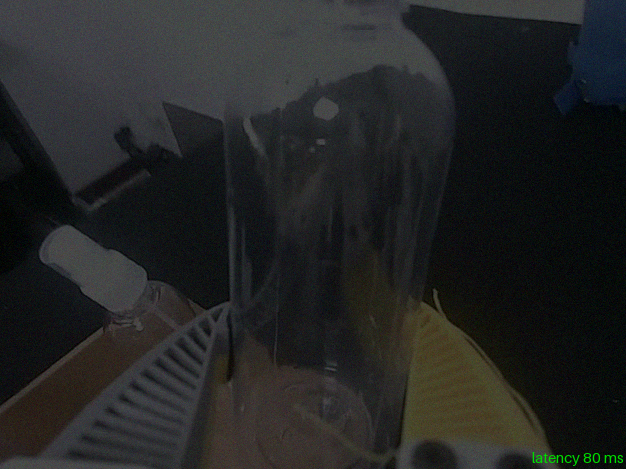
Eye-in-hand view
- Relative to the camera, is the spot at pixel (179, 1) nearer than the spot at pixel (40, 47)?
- Yes.
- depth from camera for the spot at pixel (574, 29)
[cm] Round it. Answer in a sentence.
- Its depth is about 60 cm.
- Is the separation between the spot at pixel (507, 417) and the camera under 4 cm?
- No.
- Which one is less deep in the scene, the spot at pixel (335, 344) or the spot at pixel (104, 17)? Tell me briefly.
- Going with the spot at pixel (335, 344).
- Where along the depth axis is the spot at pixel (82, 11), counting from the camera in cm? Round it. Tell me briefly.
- About 152 cm from the camera.
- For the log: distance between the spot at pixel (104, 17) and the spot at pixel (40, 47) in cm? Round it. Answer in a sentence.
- They're about 24 cm apart.
